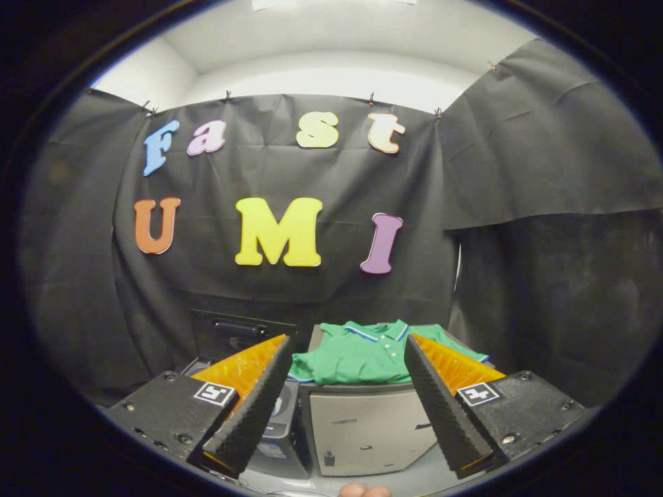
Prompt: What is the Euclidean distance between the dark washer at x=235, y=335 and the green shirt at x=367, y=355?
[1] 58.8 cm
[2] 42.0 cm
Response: 2

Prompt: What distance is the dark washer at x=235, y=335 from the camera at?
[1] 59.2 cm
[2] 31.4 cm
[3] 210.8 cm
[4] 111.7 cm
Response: 1

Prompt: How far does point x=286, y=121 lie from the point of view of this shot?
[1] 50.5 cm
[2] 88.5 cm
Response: 2

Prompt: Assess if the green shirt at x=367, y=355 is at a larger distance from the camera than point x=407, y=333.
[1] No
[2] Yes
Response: 1

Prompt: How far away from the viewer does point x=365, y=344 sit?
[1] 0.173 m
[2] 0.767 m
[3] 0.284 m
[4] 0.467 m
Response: 4

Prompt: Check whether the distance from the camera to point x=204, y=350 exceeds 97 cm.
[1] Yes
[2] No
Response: 2

